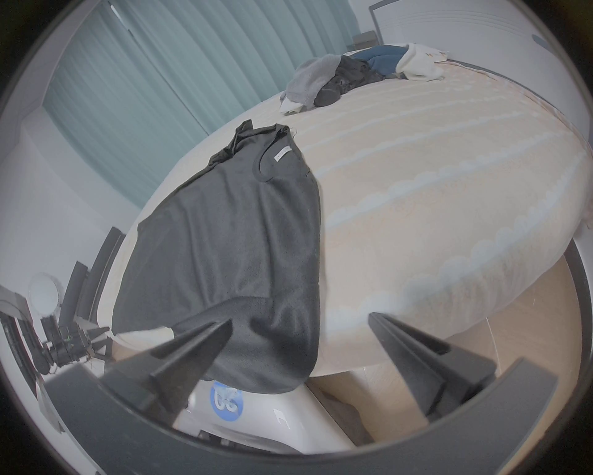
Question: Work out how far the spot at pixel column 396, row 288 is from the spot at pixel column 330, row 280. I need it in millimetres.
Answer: Around 46 millimetres.

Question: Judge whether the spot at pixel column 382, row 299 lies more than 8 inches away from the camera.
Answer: No.

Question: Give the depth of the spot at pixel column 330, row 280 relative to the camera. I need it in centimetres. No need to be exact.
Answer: Around 11 centimetres.

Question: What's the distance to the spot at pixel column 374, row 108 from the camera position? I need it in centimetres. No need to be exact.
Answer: Around 23 centimetres.

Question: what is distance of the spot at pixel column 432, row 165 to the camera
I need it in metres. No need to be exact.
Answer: Around 0.12 metres.

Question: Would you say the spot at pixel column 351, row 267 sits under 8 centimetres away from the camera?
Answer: No.

